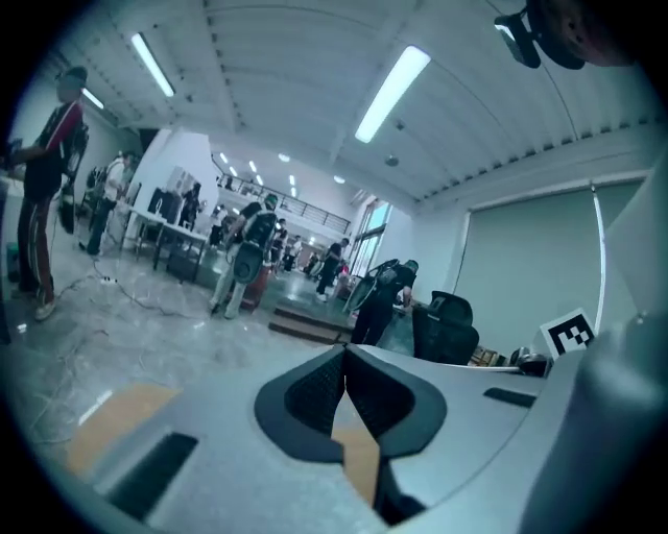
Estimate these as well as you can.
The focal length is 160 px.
How far into the scene is the spot at (456, 147), counting from the camera, in m?
1.38 m
Could you estimate how far the spot at (206, 238) is from the camera, in m?
2.10 m
What is the Euclidean distance between the spot at (206, 238) and the spot at (456, 147), in m?
3.79 m
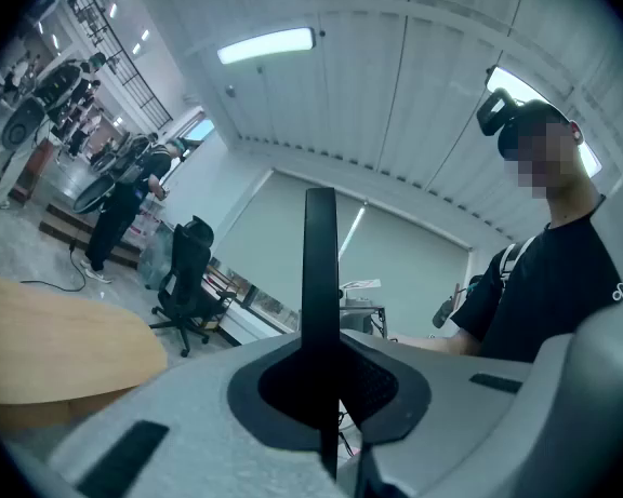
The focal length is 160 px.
How far into the scene is the spot at (269, 128), counting from the camera, in m?
2.27 m
Could you estimate how far the spot at (274, 172) is from the camera, in m?
2.69 m
What is the Euclidean distance between the spot at (408, 179) and the spot at (172, 234), in m?
3.16 m
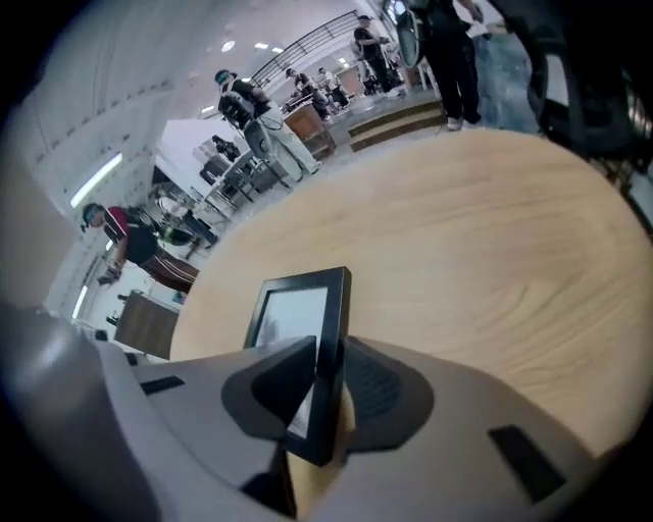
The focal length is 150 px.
How far into the scene is the spot at (382, 160), counting from the camera, in m?
0.24 m
Could you estimate how far the spot at (302, 167) is from the camera, in m?
1.83 m
What is the Euclidean distance between the spot at (227, 267) and the spot at (449, 145), in m?
0.51 m
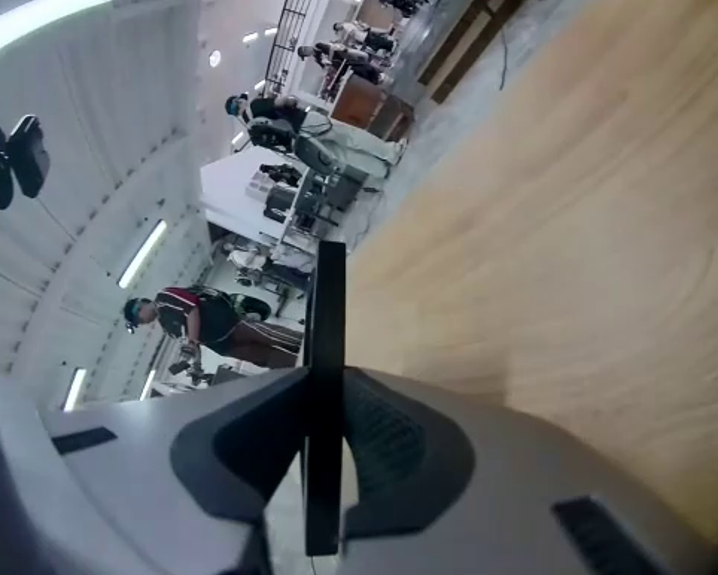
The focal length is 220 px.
How far into the scene is the spot at (402, 352), counting from the camera, in m?
0.26 m
Could you estimate how far the spot at (453, 261) is from the camera, in m?
0.23 m
What is the Euclidean distance between the spot at (453, 261) and the spot at (402, 352), in m?
0.11 m
